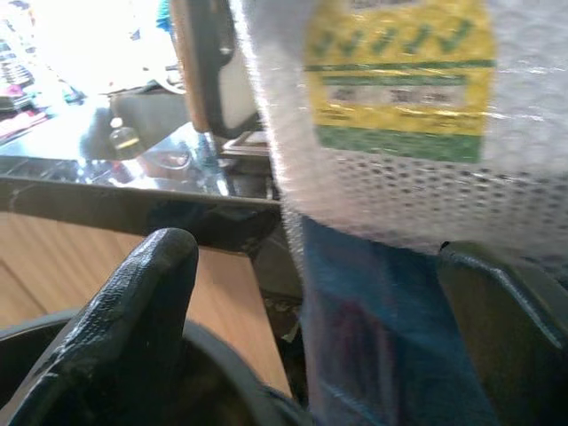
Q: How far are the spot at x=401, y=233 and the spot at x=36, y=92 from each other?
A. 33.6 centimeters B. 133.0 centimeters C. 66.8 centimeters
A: B
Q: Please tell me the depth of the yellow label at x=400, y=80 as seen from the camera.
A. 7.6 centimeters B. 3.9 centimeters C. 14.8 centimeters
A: C
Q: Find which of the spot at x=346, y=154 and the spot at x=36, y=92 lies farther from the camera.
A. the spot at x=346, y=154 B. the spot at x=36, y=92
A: B
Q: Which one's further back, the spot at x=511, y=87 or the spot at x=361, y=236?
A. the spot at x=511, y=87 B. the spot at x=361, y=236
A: B
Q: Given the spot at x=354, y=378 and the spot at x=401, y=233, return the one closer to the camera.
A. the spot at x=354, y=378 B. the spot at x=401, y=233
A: B
